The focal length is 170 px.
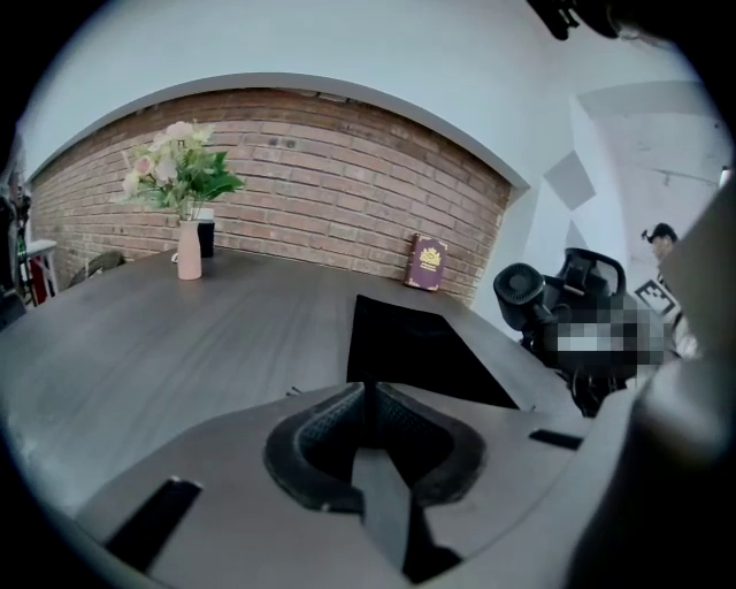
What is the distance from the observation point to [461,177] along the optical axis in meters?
0.672

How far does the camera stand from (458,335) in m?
0.382

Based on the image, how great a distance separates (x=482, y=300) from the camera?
0.881 m

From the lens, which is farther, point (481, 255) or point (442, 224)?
point (481, 255)

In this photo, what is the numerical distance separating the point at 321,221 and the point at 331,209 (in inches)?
2.40

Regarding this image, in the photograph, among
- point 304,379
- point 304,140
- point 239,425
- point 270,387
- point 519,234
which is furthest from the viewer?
point 519,234

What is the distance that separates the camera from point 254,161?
50.0 cm

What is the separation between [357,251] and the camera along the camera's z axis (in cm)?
71.3

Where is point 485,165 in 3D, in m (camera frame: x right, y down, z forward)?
(0.585, -0.660, 0.663)

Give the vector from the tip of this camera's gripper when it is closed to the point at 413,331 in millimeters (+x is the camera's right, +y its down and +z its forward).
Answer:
(82, 25, 245)

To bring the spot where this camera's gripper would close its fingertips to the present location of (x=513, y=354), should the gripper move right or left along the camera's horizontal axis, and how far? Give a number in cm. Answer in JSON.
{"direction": "right", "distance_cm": 36.7}

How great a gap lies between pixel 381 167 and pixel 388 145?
103 mm

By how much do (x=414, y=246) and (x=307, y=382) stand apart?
2.155 ft

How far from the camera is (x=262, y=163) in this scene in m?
0.512

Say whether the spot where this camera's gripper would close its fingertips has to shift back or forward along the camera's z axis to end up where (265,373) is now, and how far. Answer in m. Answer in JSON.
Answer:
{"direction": "forward", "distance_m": 0.064}

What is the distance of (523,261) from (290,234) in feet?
3.513

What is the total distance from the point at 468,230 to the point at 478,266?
216 mm

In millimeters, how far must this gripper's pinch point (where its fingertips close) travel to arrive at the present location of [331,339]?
175

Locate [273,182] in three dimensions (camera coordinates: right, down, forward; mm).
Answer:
(-374, -433, 548)

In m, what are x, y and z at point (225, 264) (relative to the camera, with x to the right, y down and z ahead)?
(-0.447, -0.095, 0.442)

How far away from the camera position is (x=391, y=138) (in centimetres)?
56.5

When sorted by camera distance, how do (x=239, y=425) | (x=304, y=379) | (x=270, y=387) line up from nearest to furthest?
(x=239, y=425)
(x=270, y=387)
(x=304, y=379)

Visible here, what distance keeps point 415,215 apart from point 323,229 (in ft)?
1.295

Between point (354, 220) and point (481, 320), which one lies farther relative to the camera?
point (354, 220)

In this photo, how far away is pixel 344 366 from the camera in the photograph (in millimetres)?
222

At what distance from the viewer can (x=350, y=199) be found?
63.3 centimetres

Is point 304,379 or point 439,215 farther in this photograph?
point 439,215
